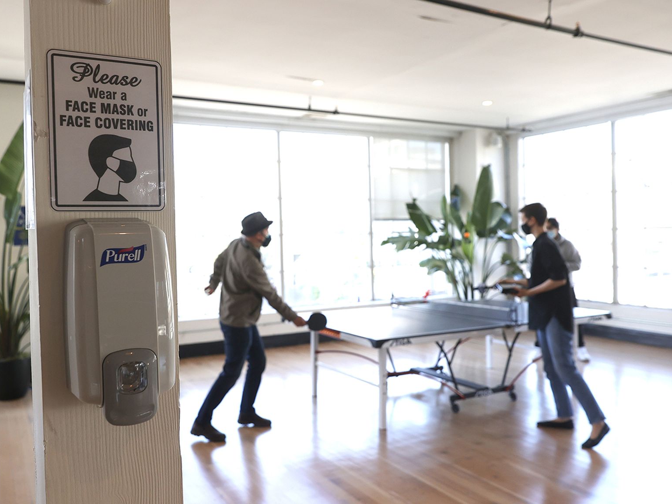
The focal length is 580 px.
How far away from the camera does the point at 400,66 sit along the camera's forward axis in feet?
17.7

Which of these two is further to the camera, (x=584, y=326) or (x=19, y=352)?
(x=584, y=326)

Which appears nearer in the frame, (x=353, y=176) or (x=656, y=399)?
(x=656, y=399)

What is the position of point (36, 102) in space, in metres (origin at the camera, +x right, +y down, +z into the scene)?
(-0.65, -0.32, 1.23)

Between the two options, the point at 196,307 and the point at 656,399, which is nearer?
the point at 656,399

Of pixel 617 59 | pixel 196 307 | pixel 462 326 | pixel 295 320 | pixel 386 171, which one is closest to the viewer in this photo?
pixel 295 320

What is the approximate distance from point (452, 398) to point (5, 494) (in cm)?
319

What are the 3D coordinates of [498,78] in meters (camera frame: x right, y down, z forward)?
(1.63, -1.74, 5.94)

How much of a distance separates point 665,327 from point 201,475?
6.10 meters

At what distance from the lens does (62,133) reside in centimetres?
126

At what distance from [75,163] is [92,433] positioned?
0.61m

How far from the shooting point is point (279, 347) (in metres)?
7.53

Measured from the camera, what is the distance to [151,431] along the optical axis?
4.47ft

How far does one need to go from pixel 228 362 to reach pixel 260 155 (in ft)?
13.4

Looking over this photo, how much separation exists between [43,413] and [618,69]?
6.00 meters

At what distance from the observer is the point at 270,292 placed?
3918mm

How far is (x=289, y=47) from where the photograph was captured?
4.70m

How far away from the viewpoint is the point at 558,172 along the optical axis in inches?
338

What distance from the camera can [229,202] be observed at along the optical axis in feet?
24.1

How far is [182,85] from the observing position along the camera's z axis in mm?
5889

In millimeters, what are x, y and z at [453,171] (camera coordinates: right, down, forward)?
(1843, -1272, 9295)

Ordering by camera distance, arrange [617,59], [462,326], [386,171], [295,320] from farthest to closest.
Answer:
[386,171]
[617,59]
[462,326]
[295,320]

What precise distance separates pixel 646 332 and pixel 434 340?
445cm
